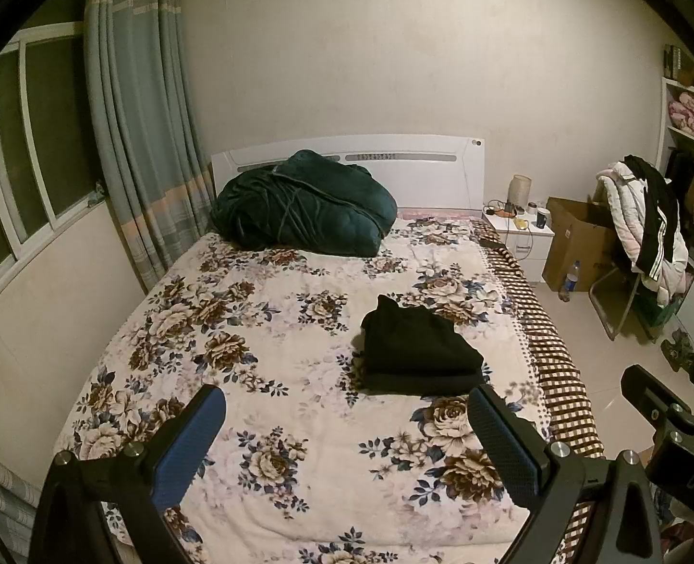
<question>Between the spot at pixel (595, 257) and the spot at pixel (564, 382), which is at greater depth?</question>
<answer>The spot at pixel (595, 257)</answer>
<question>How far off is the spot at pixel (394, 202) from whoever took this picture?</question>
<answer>1.5 m</answer>
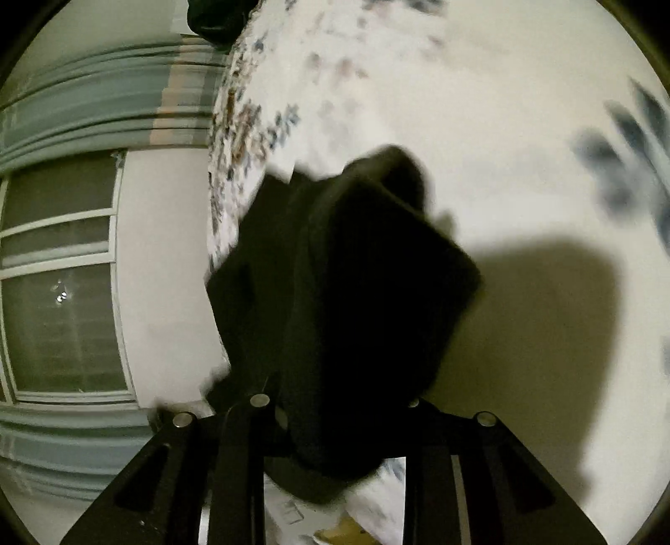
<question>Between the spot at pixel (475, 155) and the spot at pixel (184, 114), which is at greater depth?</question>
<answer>The spot at pixel (184, 114)</answer>
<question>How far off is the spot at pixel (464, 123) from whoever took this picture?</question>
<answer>0.1 m</answer>
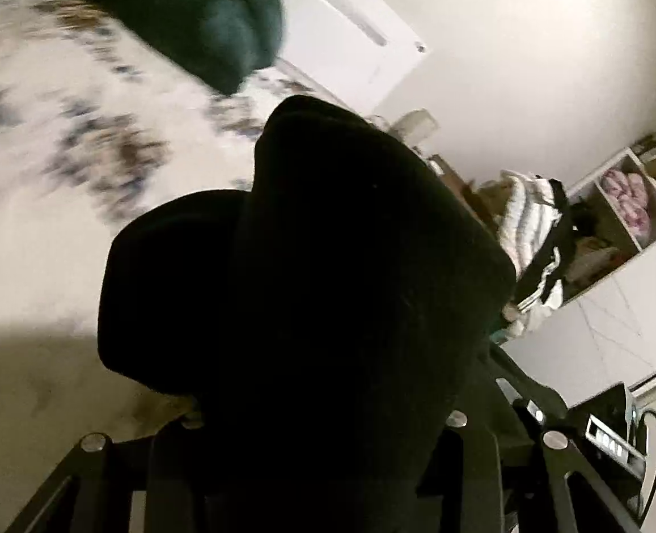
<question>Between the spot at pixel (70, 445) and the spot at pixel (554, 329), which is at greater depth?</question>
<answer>The spot at pixel (554, 329)</answer>
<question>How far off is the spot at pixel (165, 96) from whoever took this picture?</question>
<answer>0.5 m</answer>
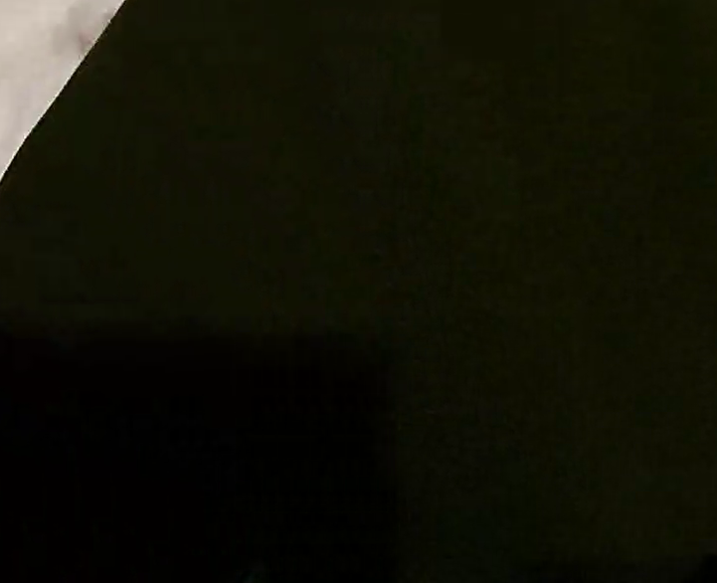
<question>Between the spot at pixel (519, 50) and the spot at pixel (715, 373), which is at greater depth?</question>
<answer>The spot at pixel (519, 50)</answer>
